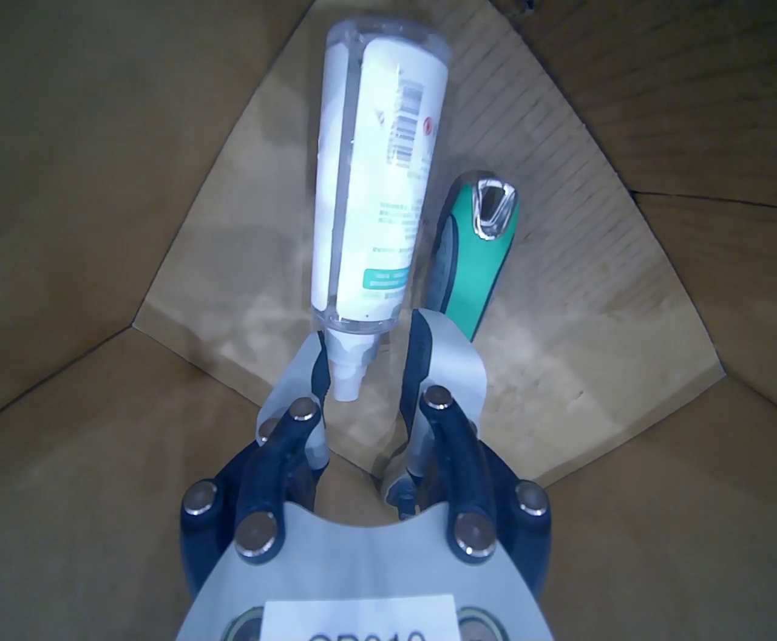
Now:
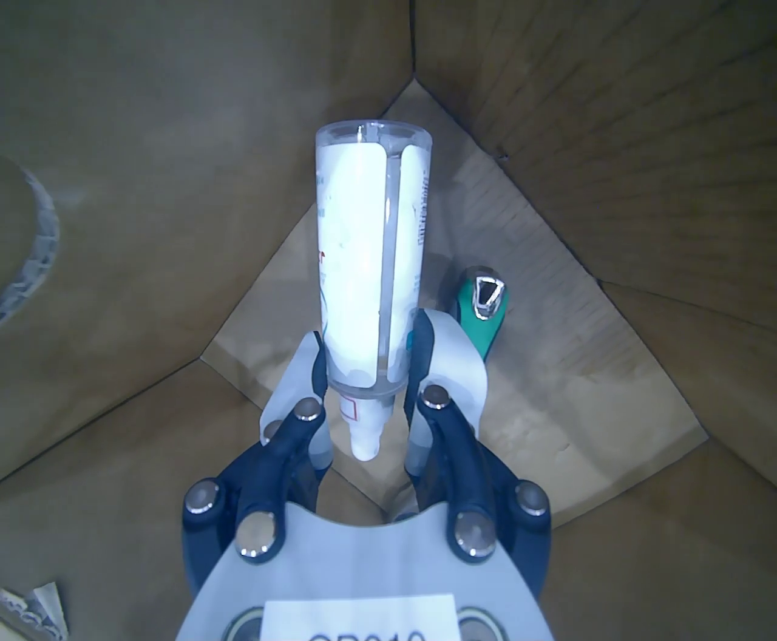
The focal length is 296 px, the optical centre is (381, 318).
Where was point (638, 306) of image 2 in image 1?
[691, 218]
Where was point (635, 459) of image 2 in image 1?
[650, 402]
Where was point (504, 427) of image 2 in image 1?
[512, 378]
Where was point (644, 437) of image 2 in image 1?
[662, 378]
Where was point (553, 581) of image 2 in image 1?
[564, 535]
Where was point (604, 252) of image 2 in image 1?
[667, 139]
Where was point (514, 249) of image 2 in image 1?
[534, 151]
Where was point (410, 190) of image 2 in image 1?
moved
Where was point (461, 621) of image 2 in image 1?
on the gripper
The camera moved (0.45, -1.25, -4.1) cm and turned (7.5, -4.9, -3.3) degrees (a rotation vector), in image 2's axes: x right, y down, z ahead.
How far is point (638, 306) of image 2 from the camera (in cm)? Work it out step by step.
Match in image 1: (691, 218)
Lens distortion: too large to triangulate
Depth ≈ 13.8 cm
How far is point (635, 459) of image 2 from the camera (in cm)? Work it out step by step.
Match in image 1: (650, 402)
Lens distortion: too large to triangulate
Depth ≈ 19.4 cm
